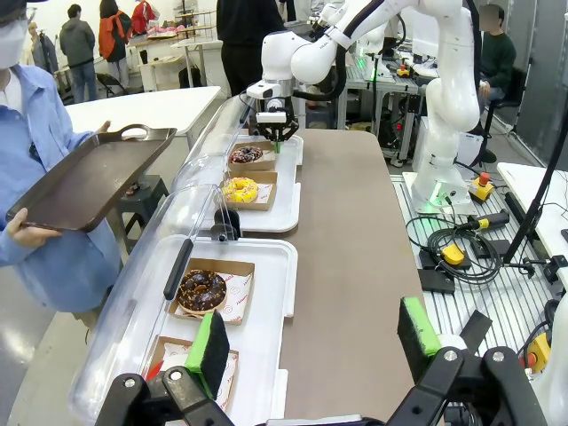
Camera-to-point (299, 351) range? Report lengths in cm. Digits only. -> 50.3
depth from camera for point (431, 51)
Report lengths in cm. Digits only. -> 206.5
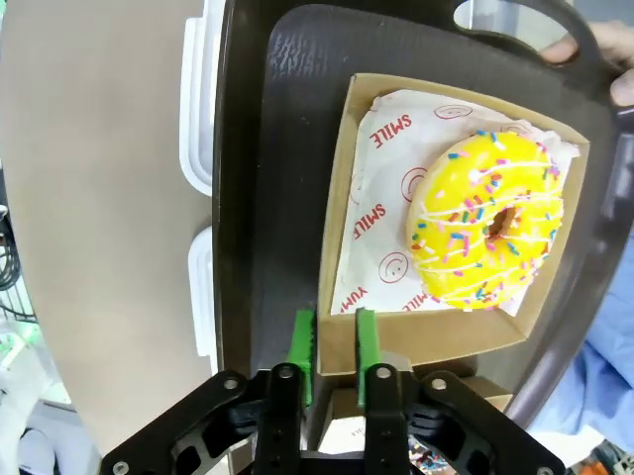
Camera-to-point (300, 410) range? Report lengths in cm. Digits only. -> 9.2
depth from camera for point (120, 59)
Report lengths in cm. Digits only. -> 29.7
